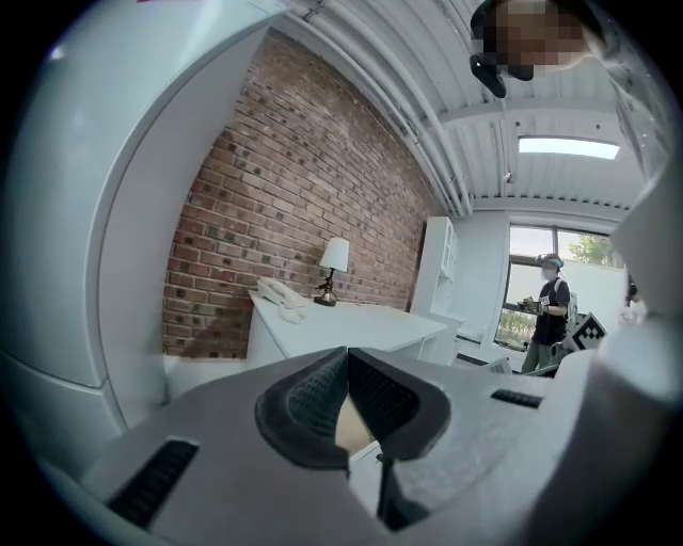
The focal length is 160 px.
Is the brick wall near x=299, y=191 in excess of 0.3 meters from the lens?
Yes.
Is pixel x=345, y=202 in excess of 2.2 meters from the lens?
No.
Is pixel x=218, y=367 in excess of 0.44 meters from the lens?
Yes.
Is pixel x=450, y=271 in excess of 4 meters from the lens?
No.
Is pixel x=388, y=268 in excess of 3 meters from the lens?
No.
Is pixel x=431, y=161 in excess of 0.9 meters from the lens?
Yes.
